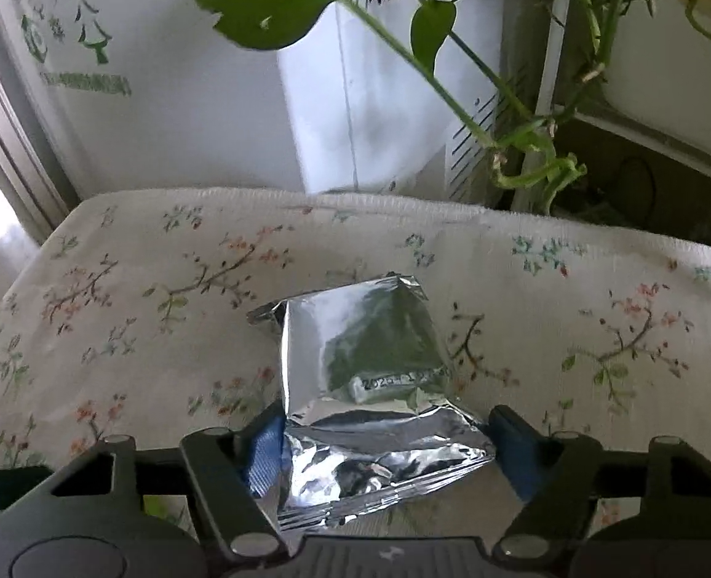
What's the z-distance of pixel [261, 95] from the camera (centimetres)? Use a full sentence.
In camera coordinates, pixel [261, 95] has a depth of 20.7 centimetres.
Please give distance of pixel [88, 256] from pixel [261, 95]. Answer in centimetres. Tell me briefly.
Straight-line distance, pixel [88, 256] to pixel [261, 95]: 14.3 centimetres.
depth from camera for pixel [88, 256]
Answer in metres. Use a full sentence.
From the lens, pixel [88, 256] is about 0.244 metres away.
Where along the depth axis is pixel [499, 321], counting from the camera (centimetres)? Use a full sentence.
Pixel [499, 321] appears at a camera distance of 18.7 centimetres.
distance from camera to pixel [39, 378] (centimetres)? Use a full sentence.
The estimated depth of pixel [39, 378] from the camera is 18.7 centimetres.
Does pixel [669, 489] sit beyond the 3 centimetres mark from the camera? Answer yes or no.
Yes.
